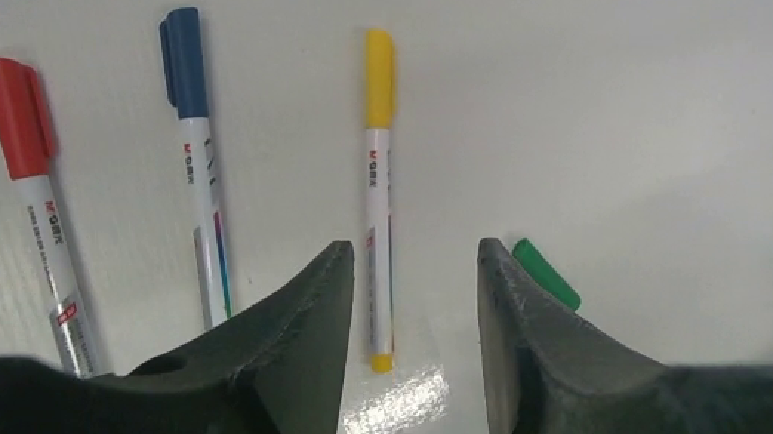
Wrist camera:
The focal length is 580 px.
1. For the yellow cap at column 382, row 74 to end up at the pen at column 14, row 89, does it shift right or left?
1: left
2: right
1
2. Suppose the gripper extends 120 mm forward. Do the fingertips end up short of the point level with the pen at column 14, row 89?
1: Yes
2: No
2
